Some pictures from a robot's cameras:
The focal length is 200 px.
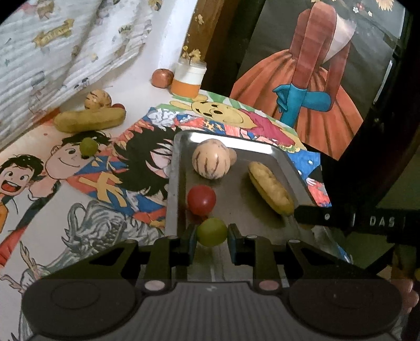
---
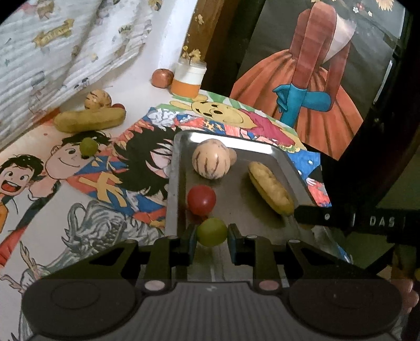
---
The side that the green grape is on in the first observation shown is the left.
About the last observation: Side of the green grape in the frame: left.
